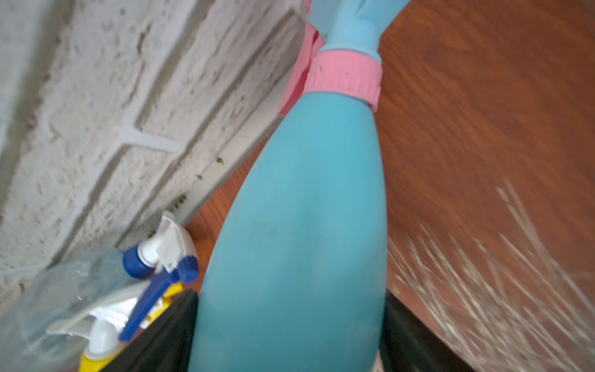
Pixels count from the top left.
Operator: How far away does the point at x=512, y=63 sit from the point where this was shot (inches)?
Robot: 4 inches
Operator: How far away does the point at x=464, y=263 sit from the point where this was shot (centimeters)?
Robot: 11 centimeters
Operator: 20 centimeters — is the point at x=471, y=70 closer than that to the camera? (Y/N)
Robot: Y
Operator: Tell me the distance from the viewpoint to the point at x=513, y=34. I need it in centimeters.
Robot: 11 centimeters
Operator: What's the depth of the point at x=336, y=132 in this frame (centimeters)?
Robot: 7 centimeters
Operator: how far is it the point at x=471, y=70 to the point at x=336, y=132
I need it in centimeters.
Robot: 10 centimeters
